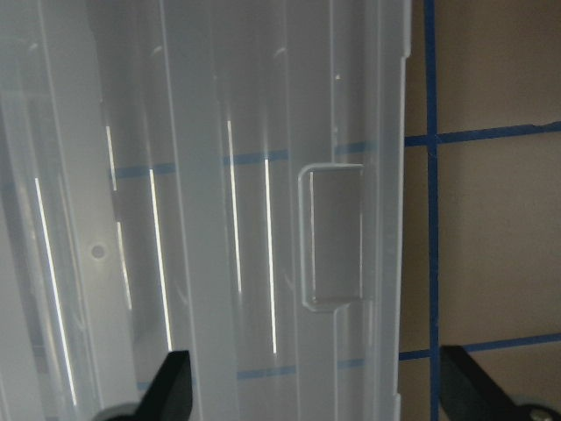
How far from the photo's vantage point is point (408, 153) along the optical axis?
0.40 m

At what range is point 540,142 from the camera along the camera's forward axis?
402 mm

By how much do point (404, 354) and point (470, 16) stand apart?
0.35m

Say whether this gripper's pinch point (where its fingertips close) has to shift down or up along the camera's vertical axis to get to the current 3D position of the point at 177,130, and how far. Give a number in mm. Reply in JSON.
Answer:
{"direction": "up", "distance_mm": 135}

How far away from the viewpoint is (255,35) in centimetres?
37.0

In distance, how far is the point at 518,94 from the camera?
0.39 meters

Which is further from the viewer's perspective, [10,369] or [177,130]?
[10,369]

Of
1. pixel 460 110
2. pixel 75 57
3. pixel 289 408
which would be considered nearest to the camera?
pixel 75 57

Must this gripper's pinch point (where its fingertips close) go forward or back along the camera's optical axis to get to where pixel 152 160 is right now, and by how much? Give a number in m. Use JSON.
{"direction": "forward", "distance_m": 0.227}

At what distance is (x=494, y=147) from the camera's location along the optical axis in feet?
1.31

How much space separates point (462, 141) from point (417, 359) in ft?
0.78

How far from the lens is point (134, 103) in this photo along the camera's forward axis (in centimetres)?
37.6

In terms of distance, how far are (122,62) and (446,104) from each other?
30.5 cm

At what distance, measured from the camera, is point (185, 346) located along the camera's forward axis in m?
0.42

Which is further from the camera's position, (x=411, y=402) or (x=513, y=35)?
(x=411, y=402)

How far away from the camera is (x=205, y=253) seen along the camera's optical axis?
1.338 feet

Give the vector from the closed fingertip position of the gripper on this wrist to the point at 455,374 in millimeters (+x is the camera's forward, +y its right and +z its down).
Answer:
(-29, 44, -5)

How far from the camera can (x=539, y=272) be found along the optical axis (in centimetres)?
43.1

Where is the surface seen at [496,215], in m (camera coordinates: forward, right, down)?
(0.415, 0.220, 0.003)

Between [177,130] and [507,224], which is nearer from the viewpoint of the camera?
[177,130]

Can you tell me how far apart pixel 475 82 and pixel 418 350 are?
0.928 feet

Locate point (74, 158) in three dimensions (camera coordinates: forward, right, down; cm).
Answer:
(38.0, -19.3, -5.0)

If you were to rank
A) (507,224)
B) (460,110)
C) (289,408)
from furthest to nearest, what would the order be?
1. (289,408)
2. (507,224)
3. (460,110)

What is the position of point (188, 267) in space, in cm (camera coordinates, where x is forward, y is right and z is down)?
(40.9, -9.3, 5.6)

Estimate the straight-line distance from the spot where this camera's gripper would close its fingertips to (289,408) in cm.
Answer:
33.1

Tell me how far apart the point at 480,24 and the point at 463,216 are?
0.599ft

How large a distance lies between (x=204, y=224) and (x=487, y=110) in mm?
297
